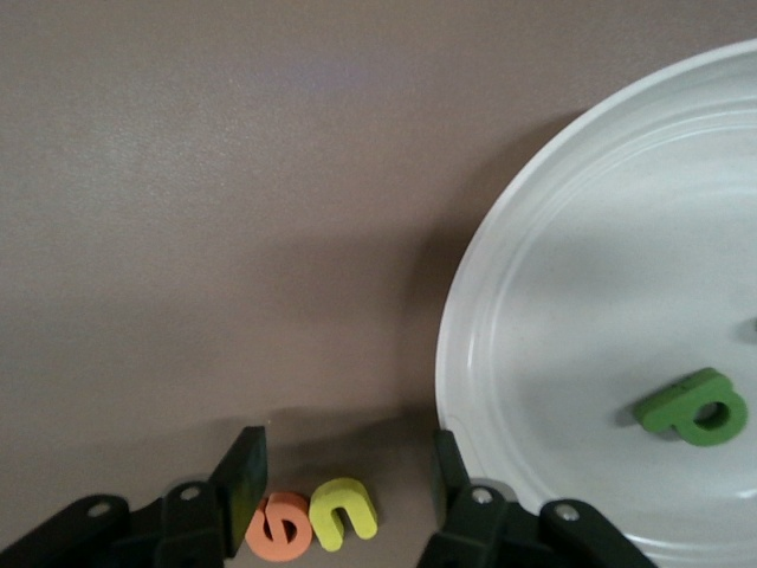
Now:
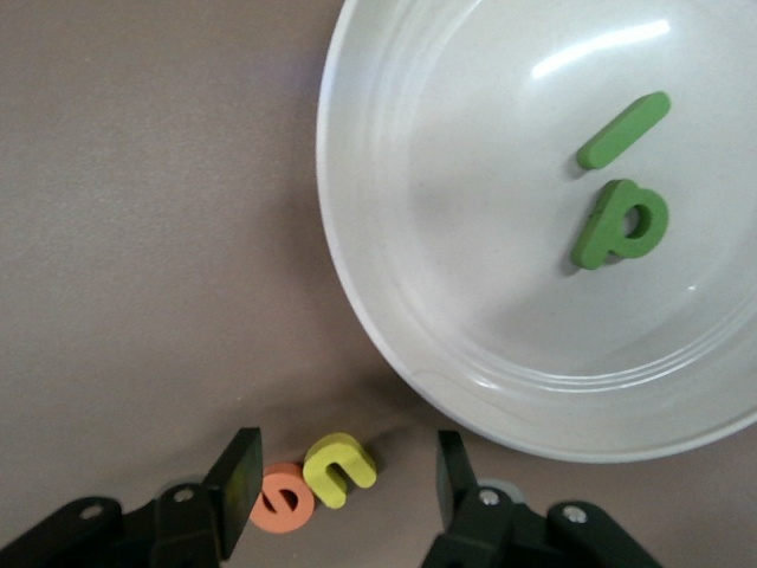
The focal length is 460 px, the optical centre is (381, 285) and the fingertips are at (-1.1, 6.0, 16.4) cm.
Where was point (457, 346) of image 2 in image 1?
[490, 415]
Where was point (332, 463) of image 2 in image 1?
[339, 507]
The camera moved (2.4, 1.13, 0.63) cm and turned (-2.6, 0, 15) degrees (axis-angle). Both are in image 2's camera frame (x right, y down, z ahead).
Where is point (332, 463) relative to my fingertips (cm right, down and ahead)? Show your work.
Same point in image 1: (339, 507)
Lens distortion: small
With the camera's turn undone = (339, 507) rotated by (2.6, 0, -15) degrees = (395, 485)
Disparity in x = 395 - 332 = 63 px
Pixels from centre = 395 - 381 = 14 px
Depth = (focal length × move right - pixels from centre × move ahead) / disparity = (460 × 2.4 - 14 × 0.63) / 63 = (1104 - 8.82) / 63 = 1095.18 / 63 = 17.4 cm
Right of the camera = (x - centre x) × depth / focal length = (332 - 381) × 17.4 / 460 = -1.9 cm
Down from the camera = (y - centre y) × depth / focal length = (463 - 285) × 17.4 / 460 = 6.7 cm
Offset = (right, down, depth) - fingertips = (-1.9, 6.7, 17.4) - (-1.1, 6.0, 16.4) = (-0.8, 0.7, 1.0) cm
Would closing now pinch that exact spot? maybe
